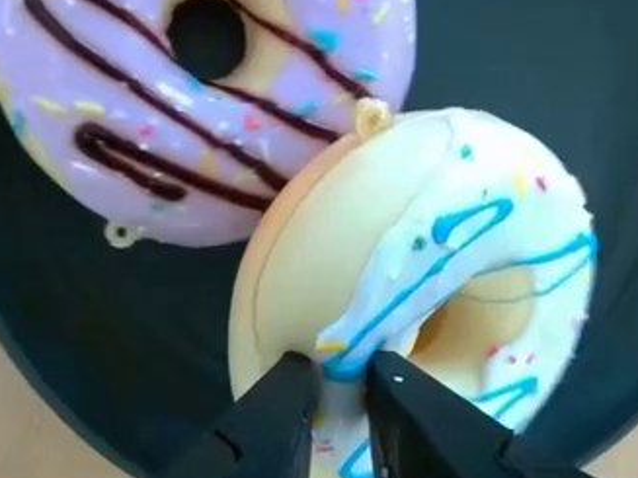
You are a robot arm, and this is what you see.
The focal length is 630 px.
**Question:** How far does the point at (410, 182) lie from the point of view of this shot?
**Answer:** I'd say 10.2 centimeters.

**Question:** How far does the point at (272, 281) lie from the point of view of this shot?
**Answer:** I'd say 10.3 centimeters.

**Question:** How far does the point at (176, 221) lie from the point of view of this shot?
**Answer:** I'd say 12.1 centimeters.

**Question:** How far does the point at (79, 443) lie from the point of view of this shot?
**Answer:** I'd say 15.5 centimeters.

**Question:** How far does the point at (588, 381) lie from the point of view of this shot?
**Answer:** I'd say 17.7 centimeters.

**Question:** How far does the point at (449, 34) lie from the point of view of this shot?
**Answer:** I'd say 16.7 centimeters.

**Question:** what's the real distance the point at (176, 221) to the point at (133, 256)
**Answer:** 2.9 centimeters

